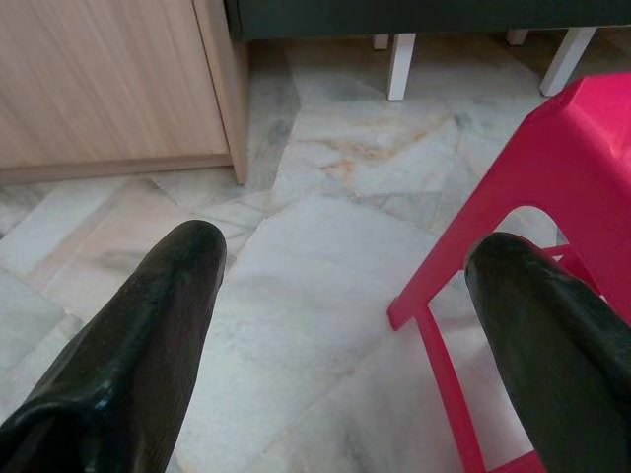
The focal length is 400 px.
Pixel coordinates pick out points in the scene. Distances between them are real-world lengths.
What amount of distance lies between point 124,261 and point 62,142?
0.797 ft

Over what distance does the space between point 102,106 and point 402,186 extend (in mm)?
584

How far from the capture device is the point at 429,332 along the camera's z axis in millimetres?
525

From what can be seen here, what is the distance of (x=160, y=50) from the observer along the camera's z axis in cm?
59.3

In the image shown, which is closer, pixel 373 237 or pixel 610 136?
pixel 610 136

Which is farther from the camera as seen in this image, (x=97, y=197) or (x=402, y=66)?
(x=402, y=66)

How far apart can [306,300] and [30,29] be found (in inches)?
22.48

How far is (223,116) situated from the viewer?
2.300 ft

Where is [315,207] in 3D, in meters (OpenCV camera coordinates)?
(-0.004, -0.062, 0.817)

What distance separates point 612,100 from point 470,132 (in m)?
0.699

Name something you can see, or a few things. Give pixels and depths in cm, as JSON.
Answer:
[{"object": "red stool leg", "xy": [426, 280], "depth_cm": 52.4}, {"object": "marble floor", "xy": [325, 287], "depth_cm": 70.9}]

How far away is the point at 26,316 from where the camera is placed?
0.680 meters

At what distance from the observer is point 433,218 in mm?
801

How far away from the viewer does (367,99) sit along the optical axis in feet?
3.362

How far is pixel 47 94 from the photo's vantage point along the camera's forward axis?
63.9 centimetres

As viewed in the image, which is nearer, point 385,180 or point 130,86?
point 130,86

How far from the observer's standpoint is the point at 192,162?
0.804 m

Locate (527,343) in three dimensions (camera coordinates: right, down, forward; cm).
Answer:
(4.0, 2.0, 7.6)
